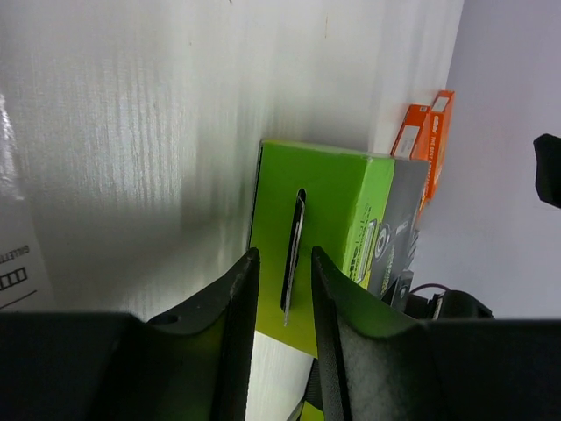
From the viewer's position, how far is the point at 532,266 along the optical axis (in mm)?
728

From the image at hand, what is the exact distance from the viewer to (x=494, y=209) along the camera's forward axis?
738 millimetres

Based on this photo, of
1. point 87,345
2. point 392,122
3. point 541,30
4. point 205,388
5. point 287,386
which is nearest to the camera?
point 87,345

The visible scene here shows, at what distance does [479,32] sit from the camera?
0.678 meters

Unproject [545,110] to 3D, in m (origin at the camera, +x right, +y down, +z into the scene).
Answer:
(0.503, -0.195, 0.656)

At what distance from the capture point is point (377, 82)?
11.63 inches

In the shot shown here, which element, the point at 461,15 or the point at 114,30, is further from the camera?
the point at 461,15

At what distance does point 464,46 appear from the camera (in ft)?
2.283

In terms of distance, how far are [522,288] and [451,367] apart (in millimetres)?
890

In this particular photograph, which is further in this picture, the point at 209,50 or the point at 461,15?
the point at 461,15

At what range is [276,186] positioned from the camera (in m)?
0.157

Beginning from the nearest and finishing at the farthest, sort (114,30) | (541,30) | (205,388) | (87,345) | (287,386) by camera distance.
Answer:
(87,345) < (205,388) < (114,30) < (287,386) < (541,30)

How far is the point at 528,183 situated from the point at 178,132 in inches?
31.09

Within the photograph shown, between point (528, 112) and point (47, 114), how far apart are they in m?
0.814

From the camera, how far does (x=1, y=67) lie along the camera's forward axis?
7.2 cm

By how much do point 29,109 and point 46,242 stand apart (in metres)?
0.033

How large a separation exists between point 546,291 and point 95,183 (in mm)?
896

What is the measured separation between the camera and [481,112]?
2.323 ft

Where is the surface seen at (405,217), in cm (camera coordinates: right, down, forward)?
(8.6, 0.4, 24.8)

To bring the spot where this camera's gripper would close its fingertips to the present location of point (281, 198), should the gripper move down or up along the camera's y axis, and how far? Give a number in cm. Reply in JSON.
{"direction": "up", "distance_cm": 2.5}

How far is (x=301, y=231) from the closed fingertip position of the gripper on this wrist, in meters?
0.013

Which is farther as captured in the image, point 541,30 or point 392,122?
point 541,30

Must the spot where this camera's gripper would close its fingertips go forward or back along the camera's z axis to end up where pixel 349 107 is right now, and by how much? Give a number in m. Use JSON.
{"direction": "forward", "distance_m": 0.101}

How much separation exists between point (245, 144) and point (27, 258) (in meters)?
0.092

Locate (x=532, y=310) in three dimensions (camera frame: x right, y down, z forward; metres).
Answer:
(0.544, 0.218, 0.747)

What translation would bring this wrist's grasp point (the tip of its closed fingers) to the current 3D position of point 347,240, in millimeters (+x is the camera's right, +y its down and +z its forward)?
(28, -6, -4)

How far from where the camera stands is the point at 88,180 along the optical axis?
93 millimetres
